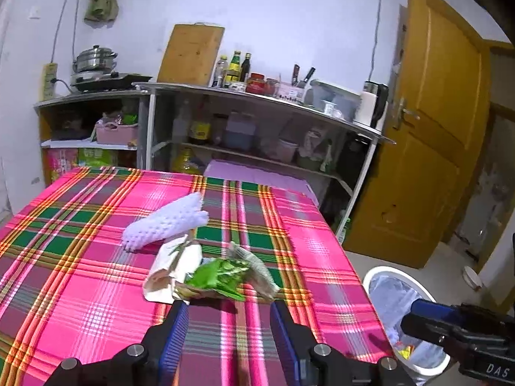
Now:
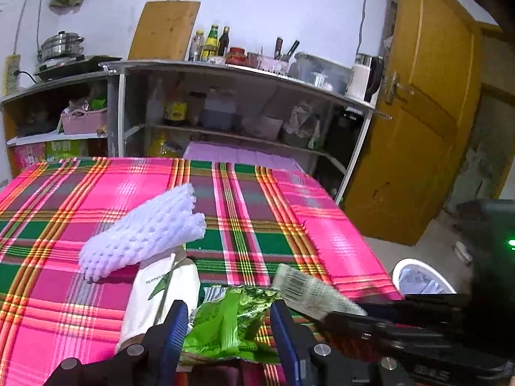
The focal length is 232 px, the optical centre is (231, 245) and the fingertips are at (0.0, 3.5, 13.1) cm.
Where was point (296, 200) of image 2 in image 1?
[286, 213]
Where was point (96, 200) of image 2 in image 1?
[132, 201]
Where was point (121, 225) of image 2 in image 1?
[155, 215]
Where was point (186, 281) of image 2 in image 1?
[193, 254]
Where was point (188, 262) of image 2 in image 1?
[196, 243]
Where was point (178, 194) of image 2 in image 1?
[192, 197]
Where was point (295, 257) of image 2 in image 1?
[275, 251]
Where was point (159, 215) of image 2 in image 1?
[178, 209]
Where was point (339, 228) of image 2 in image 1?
[319, 235]
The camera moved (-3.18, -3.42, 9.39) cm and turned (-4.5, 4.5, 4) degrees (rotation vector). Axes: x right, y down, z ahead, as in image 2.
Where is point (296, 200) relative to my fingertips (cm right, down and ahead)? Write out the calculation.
Same point in image 1: (286, 213)
Lens distortion: small
Corrected for the turn = (286, 213) rotated by (4.5, -4.5, -4) degrees = (265, 192)
Disparity in x = 265 - 296 = -31 px
Pixels from centre = 265 - 231 = 34 px
Depth = (focal length * move right - pixels from centre * move ahead) / disparity = (232 * (-3.18) - 34 * 9.39) / (-31) = (-737.76 - 319.26) / (-31) = -1057.02 / (-31) = 34.1 cm
Right of the camera ~ 9.9 cm
Down from the camera ~ -6.8 cm
From the fingertips = (right, down, depth) - fingertips = (9.9, -6.8, 34.1) - (0.0, 3.5, 13.1) = (9.9, -10.3, 21.0) cm
Is that point where the fingertips would close? no
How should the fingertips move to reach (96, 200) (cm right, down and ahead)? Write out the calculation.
Same point in image 1: (132, 201)
Lens distortion: too large to triangulate
Estimated depth ~ 26.2 cm
Right of the camera ~ -17.6 cm
Down from the camera ~ -5.8 cm
From the fingertips = (right, down, depth) - fingertips = (-17.6, -5.8, 26.2) - (0.0, 3.5, 13.1) = (-17.6, -9.3, 13.1) cm
Is that point where the fingertips would close? no
